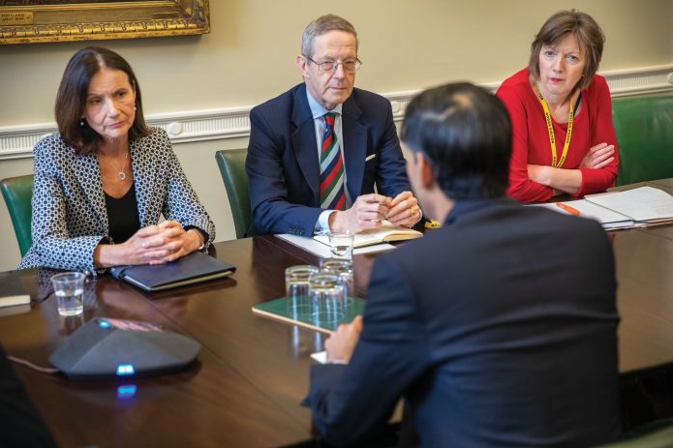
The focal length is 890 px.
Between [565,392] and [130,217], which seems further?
[130,217]

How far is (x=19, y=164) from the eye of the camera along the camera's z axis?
423cm

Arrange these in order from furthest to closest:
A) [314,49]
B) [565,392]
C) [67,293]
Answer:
[314,49], [67,293], [565,392]

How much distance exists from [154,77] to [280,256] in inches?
76.4

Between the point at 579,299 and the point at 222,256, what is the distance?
148cm

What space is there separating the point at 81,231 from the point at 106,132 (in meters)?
0.34

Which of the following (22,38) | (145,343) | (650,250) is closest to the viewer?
(145,343)

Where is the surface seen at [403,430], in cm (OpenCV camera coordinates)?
(12, 38, 166)

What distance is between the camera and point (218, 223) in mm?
4781

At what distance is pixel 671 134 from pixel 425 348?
317 cm

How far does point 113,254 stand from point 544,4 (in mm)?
3589

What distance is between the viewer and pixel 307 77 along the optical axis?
11.2ft

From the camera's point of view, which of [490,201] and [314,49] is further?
[314,49]

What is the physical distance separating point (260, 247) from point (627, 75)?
3.63 m

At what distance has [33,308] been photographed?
2357mm

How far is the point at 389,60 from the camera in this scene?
4.94m

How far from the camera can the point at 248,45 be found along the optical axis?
180 inches

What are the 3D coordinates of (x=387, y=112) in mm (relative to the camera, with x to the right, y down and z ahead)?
(205, -444, 3568)

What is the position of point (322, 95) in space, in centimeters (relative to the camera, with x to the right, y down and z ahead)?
(-5, -48, 336)

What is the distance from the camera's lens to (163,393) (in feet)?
5.96

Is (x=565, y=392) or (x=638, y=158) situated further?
(x=638, y=158)

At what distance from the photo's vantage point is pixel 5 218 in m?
4.28

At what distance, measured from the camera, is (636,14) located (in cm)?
566
